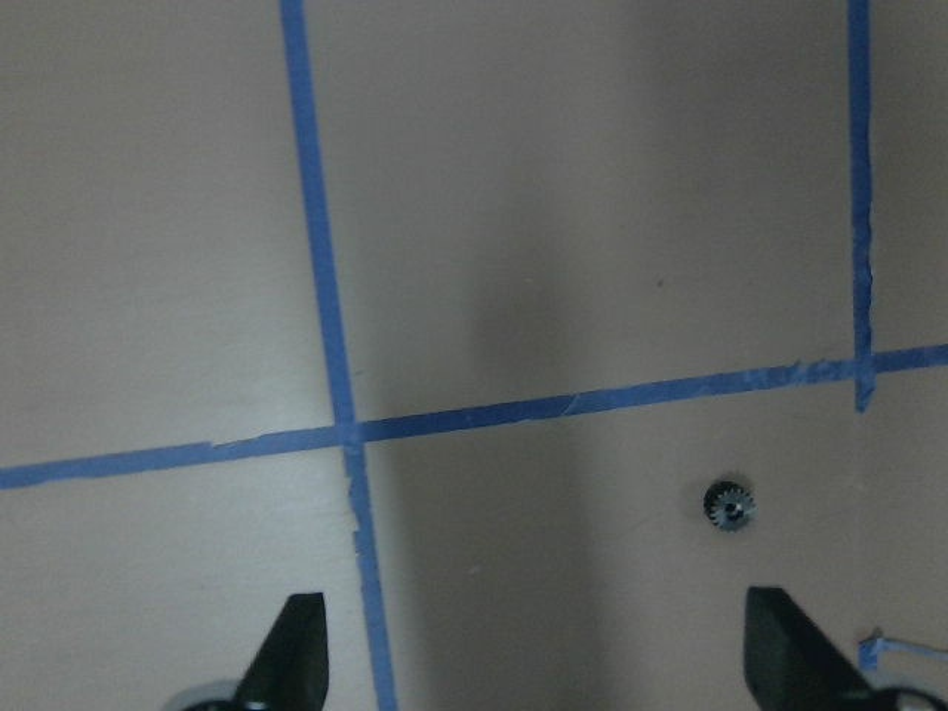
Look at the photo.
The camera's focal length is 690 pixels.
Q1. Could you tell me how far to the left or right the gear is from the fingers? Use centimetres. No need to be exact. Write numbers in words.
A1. right eleven centimetres

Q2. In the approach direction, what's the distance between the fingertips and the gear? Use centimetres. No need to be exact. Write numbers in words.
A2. seventeen centimetres

